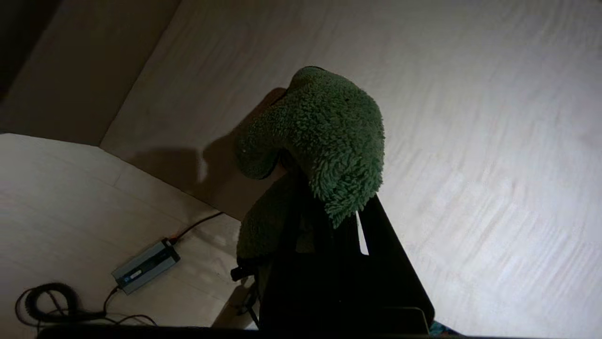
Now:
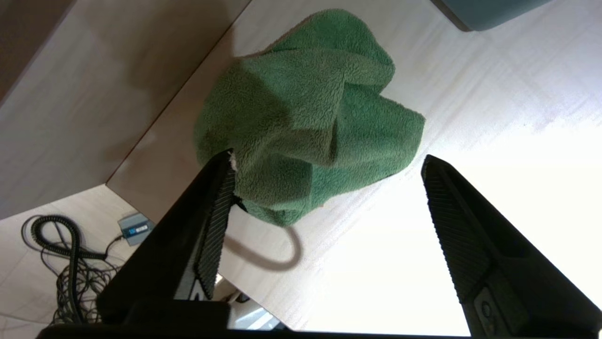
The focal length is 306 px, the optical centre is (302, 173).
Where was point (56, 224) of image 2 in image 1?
[50, 292]
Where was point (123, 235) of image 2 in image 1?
[119, 286]
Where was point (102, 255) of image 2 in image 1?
[102, 314]
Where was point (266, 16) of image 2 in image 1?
[186, 13]
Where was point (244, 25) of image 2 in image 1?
[173, 22]
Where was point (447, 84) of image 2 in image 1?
[314, 32]
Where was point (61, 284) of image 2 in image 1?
out of view
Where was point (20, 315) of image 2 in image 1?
out of view
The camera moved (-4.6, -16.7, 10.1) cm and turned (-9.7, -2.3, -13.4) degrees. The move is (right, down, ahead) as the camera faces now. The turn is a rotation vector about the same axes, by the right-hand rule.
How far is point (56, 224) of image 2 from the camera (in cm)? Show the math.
In image 1: (50, 292)
Lens distortion: small
Corrected for the turn = (50, 292) rotated by (9.7, 2.3, 13.4) degrees = (64, 178)
Parallax in y = 178 − 224 = -46 px
Pixels from centre = 178 − 173 = 5 px
Depth = (focal length × move down − pixels from centre × move ahead) / parallax = (306 × (-16.7) − 5 × 10.1) / (-46) = (-5110.2 − 50.5) / (-46) = -5160.7 / (-46) = 112.2 cm
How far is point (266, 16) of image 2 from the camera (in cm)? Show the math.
In image 1: (186, 13)
Lens distortion: small
Corrected for the turn = (186, 13) rotated by (9.7, 2.3, 13.4) degrees = (237, -82)
Parallax in y = -82 − 16 = -98 px
Pixels from centre = -82 − 173 = -255 px
Depth = (focal length × move down − pixels from centre × move ahead) / parallax = (306 × (-16.7) − (-255) × 10.1) / (-98) = (-5110.2 − (-2575.5)) / (-98) = -2534.7 / (-98) = 25.9 cm
